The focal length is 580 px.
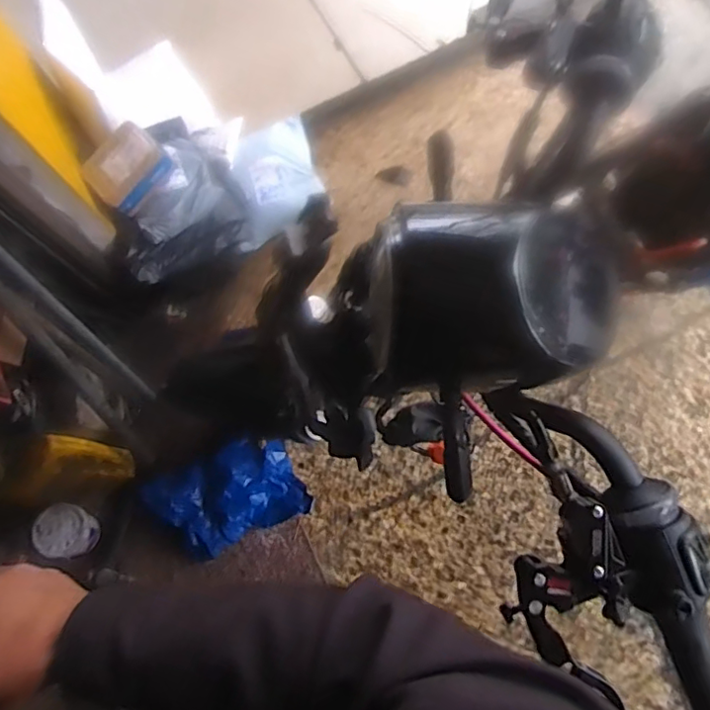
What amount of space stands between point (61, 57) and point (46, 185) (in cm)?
46.4

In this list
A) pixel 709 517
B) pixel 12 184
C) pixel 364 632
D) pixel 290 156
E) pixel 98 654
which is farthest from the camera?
pixel 290 156

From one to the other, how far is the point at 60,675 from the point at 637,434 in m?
1.39

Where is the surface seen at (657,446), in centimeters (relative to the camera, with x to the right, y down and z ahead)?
(74.7, 22.6, 142.3)

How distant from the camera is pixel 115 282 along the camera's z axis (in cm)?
147.9

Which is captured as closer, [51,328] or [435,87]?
[51,328]

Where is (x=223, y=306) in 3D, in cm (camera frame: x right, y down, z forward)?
(-36.3, -13.6, 159.6)

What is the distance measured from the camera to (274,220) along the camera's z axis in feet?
5.00

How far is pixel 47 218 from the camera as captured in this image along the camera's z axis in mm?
1276

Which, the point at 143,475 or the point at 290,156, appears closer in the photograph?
the point at 143,475

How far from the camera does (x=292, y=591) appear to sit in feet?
1.21

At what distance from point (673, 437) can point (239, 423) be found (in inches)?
42.11

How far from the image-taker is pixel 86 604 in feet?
1.24

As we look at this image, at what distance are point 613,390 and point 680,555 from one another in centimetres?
112.6

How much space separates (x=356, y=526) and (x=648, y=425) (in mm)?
764

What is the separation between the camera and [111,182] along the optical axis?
4.329ft

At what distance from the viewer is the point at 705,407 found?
1.43 meters

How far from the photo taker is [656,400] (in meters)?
1.43

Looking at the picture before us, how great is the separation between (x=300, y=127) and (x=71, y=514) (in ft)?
3.90

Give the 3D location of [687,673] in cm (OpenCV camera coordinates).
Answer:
(25.1, 24.1, 43.5)

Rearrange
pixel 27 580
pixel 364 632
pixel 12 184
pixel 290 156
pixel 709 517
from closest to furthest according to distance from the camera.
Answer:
1. pixel 364 632
2. pixel 27 580
3. pixel 12 184
4. pixel 709 517
5. pixel 290 156

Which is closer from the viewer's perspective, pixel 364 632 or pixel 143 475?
pixel 364 632

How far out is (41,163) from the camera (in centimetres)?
117.9
